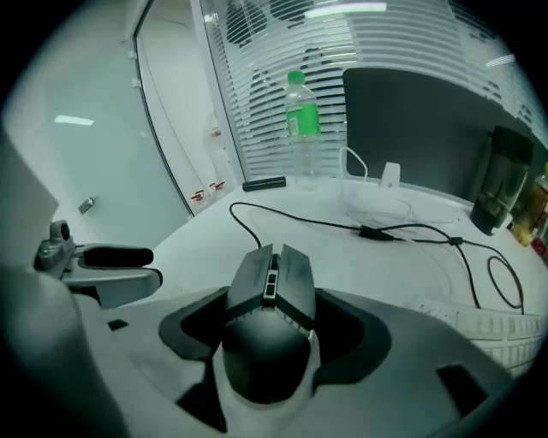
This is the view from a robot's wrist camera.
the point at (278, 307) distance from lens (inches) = 3.4
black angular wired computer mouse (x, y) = (269, 291)
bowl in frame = no
